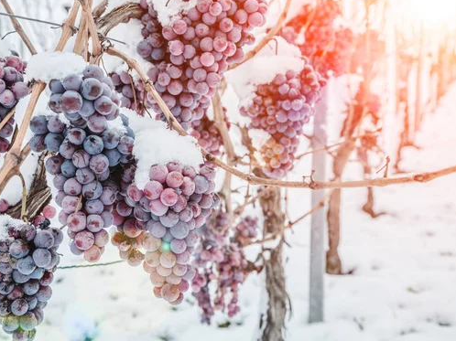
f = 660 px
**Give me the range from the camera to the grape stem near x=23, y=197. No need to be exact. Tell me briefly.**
49 centimetres.

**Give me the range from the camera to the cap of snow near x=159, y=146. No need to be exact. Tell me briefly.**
48 centimetres.

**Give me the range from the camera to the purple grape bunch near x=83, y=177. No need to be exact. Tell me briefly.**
46 centimetres.

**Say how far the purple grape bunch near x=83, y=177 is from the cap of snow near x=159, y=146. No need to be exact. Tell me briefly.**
I get 6 centimetres.

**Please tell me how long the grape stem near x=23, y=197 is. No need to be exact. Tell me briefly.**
around 4 centimetres

